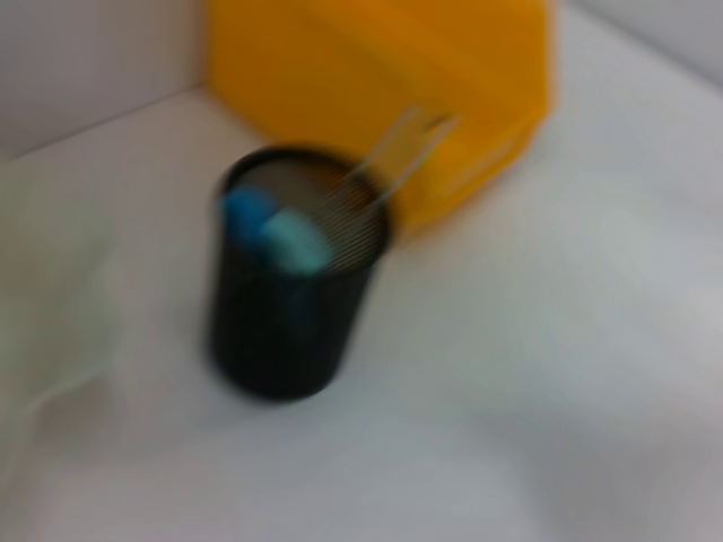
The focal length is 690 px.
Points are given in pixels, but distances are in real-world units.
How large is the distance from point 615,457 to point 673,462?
0.034 metres

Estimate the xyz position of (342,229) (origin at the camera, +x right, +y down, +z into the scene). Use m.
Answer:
(-0.005, -0.021, 0.330)

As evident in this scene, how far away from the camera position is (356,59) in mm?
397

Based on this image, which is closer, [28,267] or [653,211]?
[28,267]

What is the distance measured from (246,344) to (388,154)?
0.152 metres

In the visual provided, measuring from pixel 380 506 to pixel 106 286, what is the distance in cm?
18.6

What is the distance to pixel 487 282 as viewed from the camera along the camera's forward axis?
43.3 cm

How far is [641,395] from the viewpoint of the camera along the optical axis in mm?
399

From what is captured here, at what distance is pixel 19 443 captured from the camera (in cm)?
31.2

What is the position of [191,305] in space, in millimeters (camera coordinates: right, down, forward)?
(-89, 17, 378)

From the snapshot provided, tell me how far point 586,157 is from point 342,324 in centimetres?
31.4

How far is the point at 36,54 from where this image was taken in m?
0.392

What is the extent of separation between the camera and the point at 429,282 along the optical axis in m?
0.424

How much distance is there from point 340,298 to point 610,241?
264mm

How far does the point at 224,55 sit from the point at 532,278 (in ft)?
0.860

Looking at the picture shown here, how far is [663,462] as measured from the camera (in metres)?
0.372

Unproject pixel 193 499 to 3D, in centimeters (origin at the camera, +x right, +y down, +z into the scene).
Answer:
(-7.1, 10.1, 30.9)

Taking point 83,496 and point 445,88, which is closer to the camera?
point 83,496

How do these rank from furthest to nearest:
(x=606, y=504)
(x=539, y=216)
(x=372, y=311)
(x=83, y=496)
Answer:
(x=539, y=216)
(x=372, y=311)
(x=606, y=504)
(x=83, y=496)

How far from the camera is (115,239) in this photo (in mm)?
397

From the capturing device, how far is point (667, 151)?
57.0cm

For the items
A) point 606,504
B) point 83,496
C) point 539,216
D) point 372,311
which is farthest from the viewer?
point 539,216

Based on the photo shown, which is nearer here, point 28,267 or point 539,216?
point 28,267
